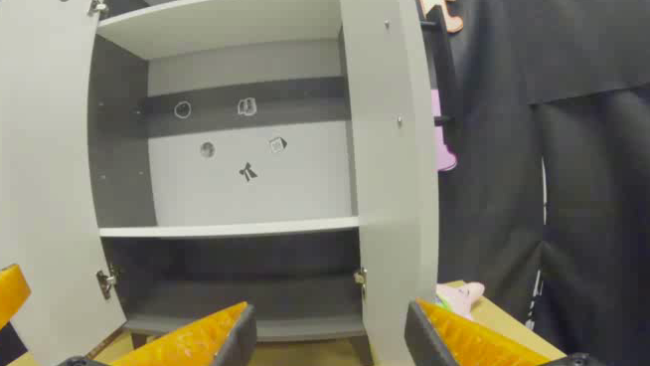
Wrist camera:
the shoe cabinet located at (241, 227) distance from lens	460 mm.
the point at (419, 288) depth	209 mm.
the point at (302, 91)-the point at (514, 311) closer to camera	The point at (302, 91).
distance camera to the point at (256, 35)	647 mm.
the point at (247, 152) camera depth	720 mm.
depth at the point at (250, 57)	702 mm.
depth at the point at (583, 211)	796 mm.
